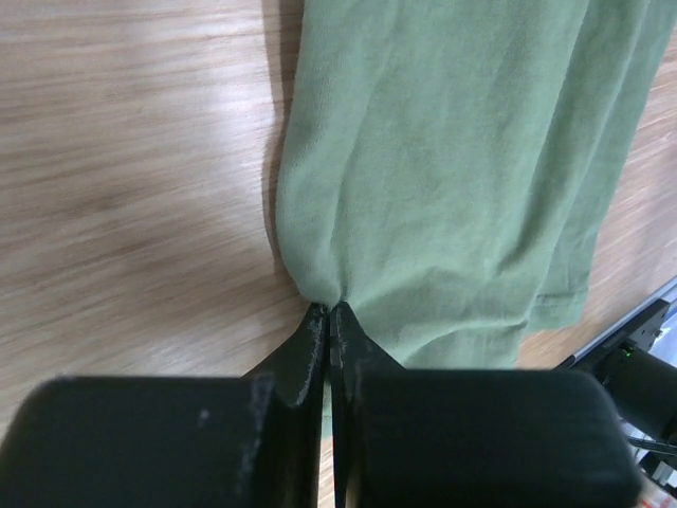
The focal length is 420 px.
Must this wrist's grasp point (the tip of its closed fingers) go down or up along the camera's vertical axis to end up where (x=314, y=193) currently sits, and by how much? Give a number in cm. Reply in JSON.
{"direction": "up", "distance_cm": 3.7}

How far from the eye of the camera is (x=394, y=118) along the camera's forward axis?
0.133m

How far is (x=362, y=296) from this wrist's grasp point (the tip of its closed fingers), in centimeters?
1.2

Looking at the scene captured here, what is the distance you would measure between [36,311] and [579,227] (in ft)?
0.821

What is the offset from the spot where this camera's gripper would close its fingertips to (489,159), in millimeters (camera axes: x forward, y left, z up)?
(15, -63, 57)

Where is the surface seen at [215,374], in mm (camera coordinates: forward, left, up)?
(137, 41, -39)

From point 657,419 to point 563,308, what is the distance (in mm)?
171

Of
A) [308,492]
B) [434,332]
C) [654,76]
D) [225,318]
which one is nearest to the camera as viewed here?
[308,492]

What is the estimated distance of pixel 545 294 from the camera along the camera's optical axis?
0.240 metres

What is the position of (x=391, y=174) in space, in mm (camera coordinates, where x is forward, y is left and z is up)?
(140, -18, 28)

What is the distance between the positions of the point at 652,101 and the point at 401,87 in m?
0.189

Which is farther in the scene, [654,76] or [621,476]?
[654,76]

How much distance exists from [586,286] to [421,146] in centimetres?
17.7

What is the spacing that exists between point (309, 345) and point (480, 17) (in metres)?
0.118

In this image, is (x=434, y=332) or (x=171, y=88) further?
(x=434, y=332)

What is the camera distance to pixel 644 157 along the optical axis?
0.846 feet

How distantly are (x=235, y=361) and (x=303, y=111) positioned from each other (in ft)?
0.273

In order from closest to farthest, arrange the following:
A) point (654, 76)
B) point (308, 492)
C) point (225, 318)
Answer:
point (308, 492) → point (225, 318) → point (654, 76)

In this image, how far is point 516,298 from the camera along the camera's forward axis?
20.6 cm

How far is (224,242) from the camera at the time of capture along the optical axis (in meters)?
0.119

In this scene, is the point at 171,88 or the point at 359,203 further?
the point at 359,203

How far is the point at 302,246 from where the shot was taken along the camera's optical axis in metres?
0.129

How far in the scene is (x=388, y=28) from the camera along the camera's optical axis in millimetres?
118

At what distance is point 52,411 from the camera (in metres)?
0.032

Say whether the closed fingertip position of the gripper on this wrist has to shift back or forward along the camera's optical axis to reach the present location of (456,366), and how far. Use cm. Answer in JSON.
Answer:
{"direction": "forward", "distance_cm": 4.8}

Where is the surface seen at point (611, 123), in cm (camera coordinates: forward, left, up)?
(21.1, -14.0, 6.8)

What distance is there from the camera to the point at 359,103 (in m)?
0.122
